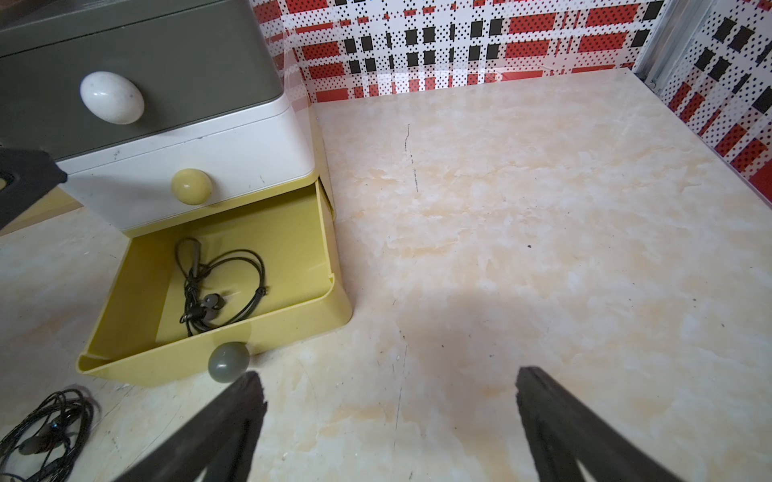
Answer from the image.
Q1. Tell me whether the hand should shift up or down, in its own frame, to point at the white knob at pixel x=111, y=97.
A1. up

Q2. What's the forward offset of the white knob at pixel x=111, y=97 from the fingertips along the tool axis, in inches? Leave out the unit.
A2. 4.8

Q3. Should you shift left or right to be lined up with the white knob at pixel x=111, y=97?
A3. left

